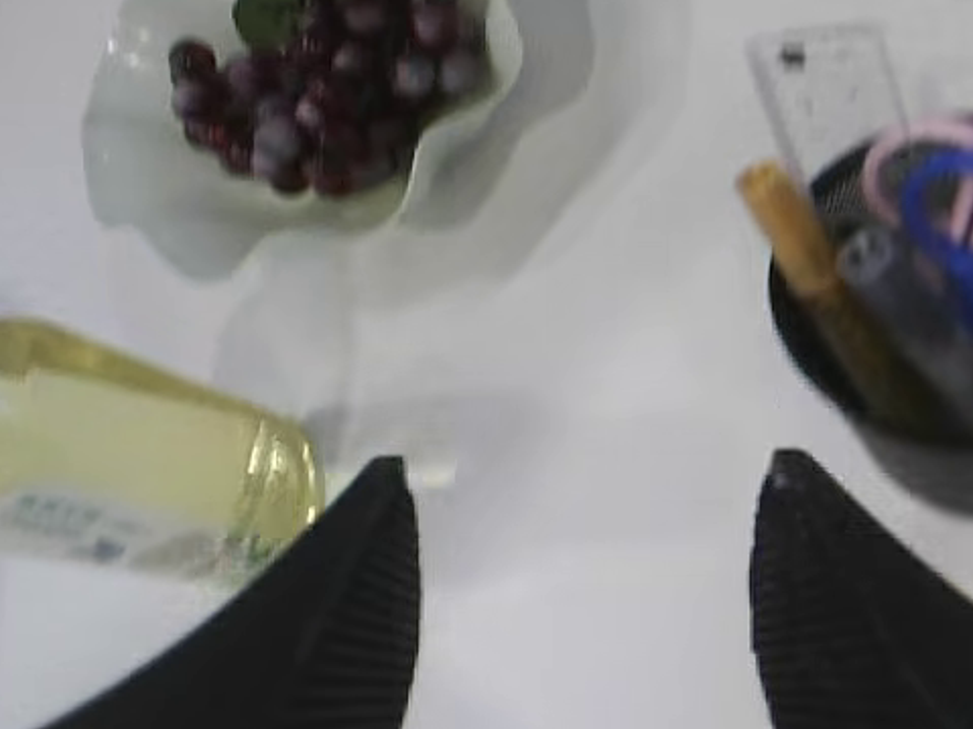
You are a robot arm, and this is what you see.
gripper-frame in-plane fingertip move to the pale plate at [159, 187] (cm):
17.5 to the left and 7.2 down
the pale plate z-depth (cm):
43.1
